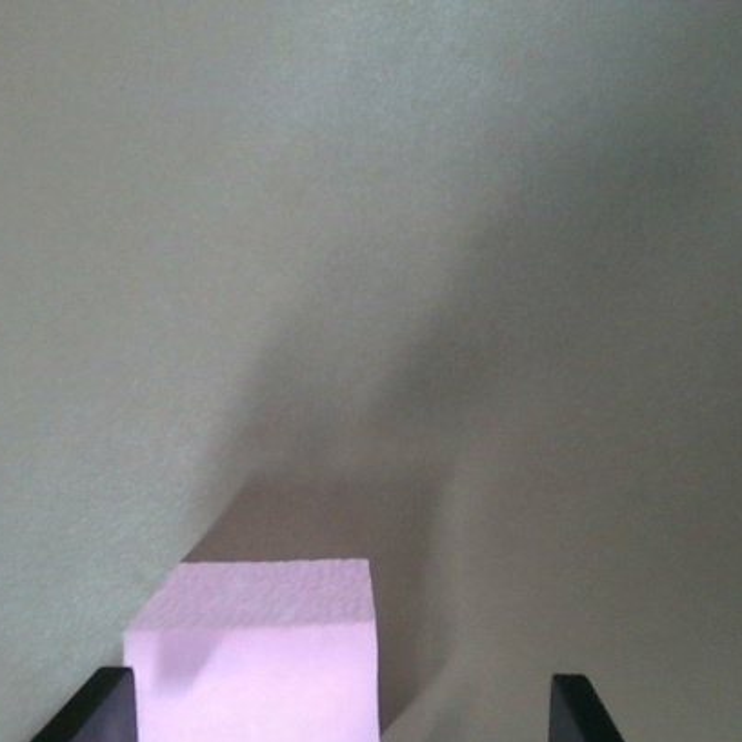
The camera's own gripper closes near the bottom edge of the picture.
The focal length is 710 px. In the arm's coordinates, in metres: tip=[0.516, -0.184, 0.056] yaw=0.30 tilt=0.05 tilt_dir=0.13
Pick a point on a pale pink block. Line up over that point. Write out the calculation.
Pale pink block: pixel (250, 655)
Spot straight below the gripper: (343, 699)
Offset right in the picture ~ -0.022 m
Offset up in the picture ~ 0.012 m
Picture right, in the arm's axes = (cos(yaw), sin(yaw)) = (cos(0.30), sin(0.30)) = (0.955, 0.296)
Picture up, in the arm's axes = (-sin(yaw), cos(yaw)) = (-0.296, 0.955)
Move = offset right * picture right + offset up * picture up = -0.022 * (0.955, 0.296) + 0.012 * (-0.296, 0.955) = (-0.025, 0.005) m
Target = tip + move = (0.516, -0.184) + (-0.025, 0.005) = (0.491, -0.179) m
Distance to move = sqrt((-0.025)**2 + 0.005**2) = 0.025 m
Lined up already (within 0.02 m)? 0.025 >= 0.02, so no
